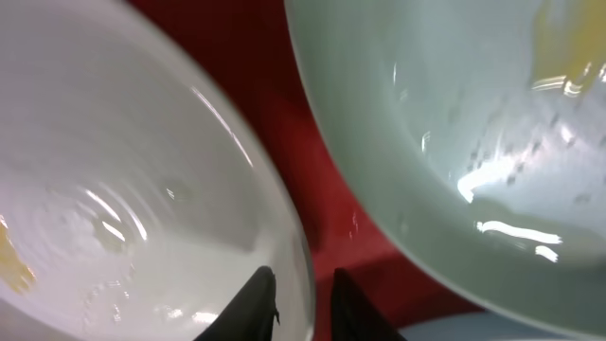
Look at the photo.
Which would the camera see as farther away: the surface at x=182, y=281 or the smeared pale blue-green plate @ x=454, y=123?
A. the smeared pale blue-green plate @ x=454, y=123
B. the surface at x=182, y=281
B. the surface at x=182, y=281
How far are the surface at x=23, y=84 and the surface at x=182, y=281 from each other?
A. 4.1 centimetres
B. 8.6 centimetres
B. 8.6 centimetres
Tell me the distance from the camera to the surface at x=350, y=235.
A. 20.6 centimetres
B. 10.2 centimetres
B. 10.2 centimetres
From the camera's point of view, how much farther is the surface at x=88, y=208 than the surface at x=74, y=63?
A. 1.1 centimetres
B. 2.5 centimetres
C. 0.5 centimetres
B. 2.5 centimetres
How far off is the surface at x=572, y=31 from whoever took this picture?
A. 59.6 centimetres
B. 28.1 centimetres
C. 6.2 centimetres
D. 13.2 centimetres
C. 6.2 centimetres
